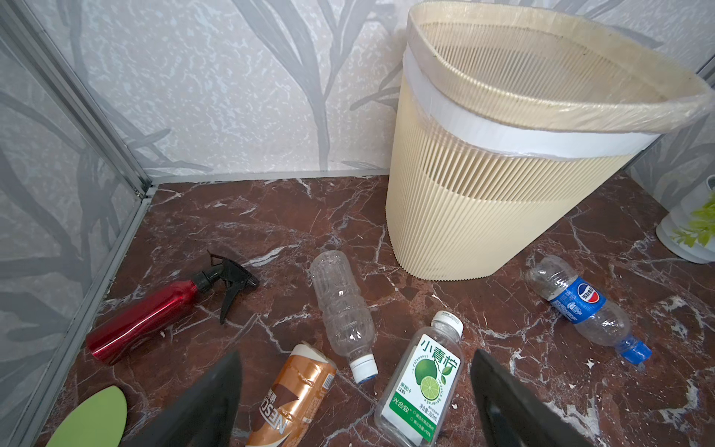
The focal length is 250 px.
Which of left or right would make the claim 'the brown bottle at pixel (294, 399) isn't on the gripper's ___' the truth, judging by the camera view? Format: JSON
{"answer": "right"}
If the photo were cut vertically halfway between the lime-label bottle at pixel (422, 383) and the brown bottle at pixel (294, 399), would the lime-label bottle at pixel (422, 383) be on the right or left piece? Format: JSON
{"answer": "right"}
If image x increased to the left instead, would the x of the red spray bottle at pixel (155, 313) minus the x of the lime-label bottle at pixel (422, 383) be positive or negative? Format: JSON
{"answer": "positive"}
